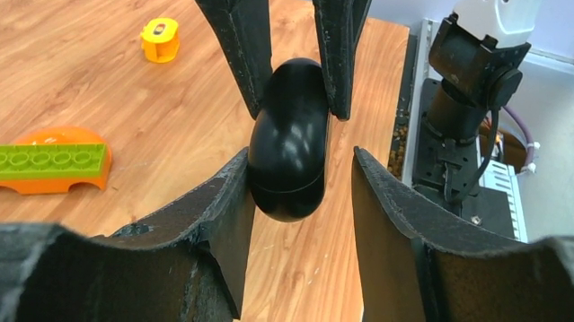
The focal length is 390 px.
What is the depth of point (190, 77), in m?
0.491
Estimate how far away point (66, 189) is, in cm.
33.7
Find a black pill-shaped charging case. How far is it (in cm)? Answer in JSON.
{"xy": [289, 134], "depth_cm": 11.5}
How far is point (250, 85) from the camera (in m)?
0.137
